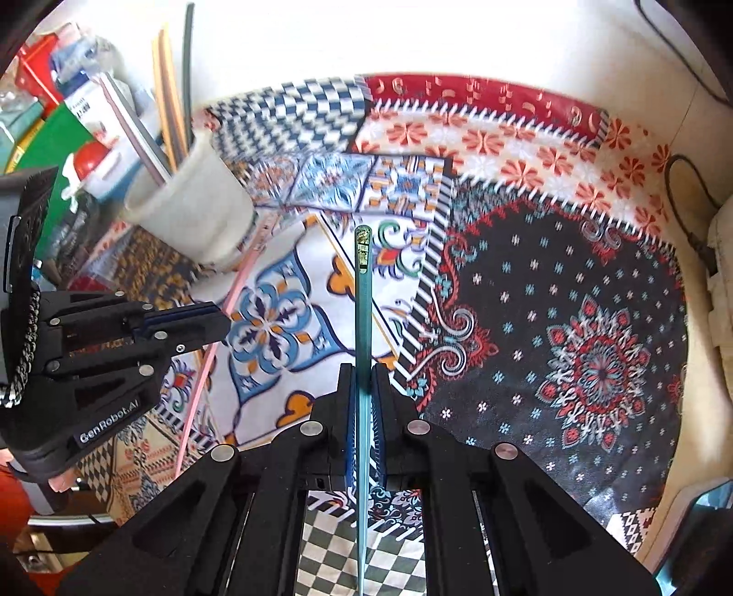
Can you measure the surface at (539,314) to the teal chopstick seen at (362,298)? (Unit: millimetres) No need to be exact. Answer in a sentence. The vector from the surface at (539,314) to the teal chopstick seen at (362,298) has a length of 125 mm.
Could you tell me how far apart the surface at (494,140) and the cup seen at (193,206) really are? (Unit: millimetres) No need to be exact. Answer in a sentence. The straight-line distance between the surface at (494,140) and the cup seen at (193,206) is 264 mm.
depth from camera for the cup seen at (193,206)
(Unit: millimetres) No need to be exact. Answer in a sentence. The photo places the cup seen at (193,206) at a depth of 173 mm.
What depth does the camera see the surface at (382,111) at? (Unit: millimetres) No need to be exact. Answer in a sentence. The surface at (382,111) sits 255 mm from the camera.
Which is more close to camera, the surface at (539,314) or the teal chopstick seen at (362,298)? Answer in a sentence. Checking the surface at (539,314) against the teal chopstick seen at (362,298), the one with less depth is the teal chopstick seen at (362,298).
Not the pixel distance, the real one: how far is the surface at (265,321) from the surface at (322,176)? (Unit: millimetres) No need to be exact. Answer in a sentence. The distance separating the surface at (265,321) and the surface at (322,176) is roughly 137 mm.
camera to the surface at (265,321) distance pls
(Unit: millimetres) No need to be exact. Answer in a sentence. From the lens, the surface at (265,321) is about 200 mm away.
